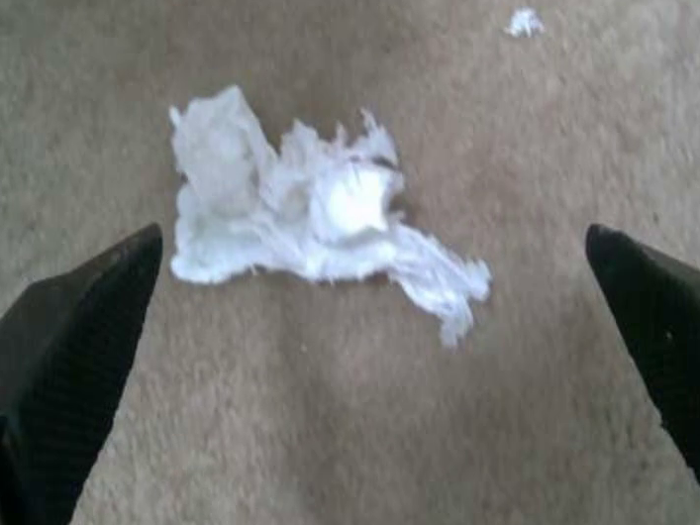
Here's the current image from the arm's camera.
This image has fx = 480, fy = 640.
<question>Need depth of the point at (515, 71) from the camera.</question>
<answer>about 17.5 centimetres</answer>
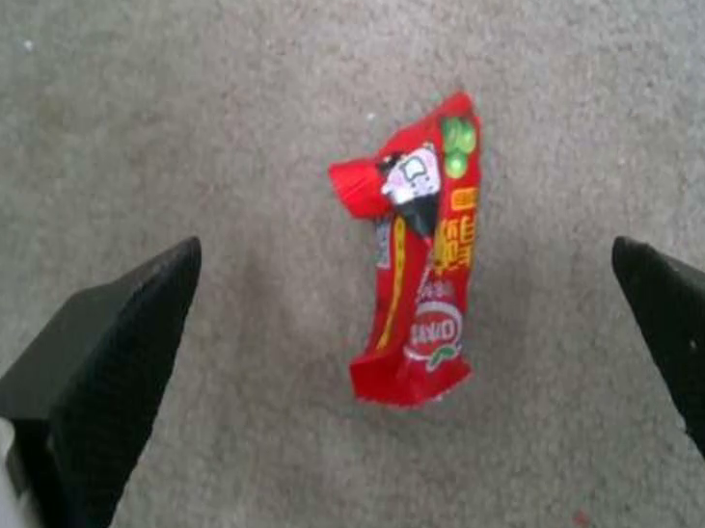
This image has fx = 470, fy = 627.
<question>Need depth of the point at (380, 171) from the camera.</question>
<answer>about 13.3 centimetres</answer>
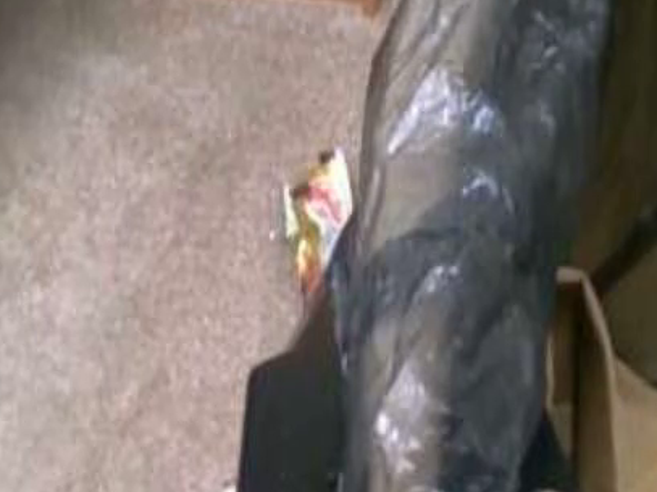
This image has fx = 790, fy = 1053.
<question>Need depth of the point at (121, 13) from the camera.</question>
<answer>about 80.0 centimetres</answer>
